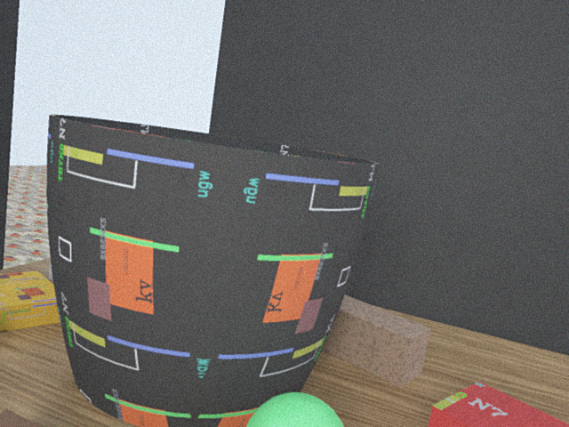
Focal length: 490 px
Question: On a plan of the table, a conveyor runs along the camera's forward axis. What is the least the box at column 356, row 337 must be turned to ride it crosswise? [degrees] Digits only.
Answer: 41

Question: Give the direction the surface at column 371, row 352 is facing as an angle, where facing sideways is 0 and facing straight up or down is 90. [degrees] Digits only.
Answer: 0

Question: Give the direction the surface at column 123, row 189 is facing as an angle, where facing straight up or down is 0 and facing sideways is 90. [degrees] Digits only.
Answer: 87

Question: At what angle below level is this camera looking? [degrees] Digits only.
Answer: 9

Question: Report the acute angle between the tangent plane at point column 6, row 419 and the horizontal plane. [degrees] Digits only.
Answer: 18

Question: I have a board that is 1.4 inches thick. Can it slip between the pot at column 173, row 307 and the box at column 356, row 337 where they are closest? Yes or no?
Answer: no

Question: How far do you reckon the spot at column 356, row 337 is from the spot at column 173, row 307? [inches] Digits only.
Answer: 8.3

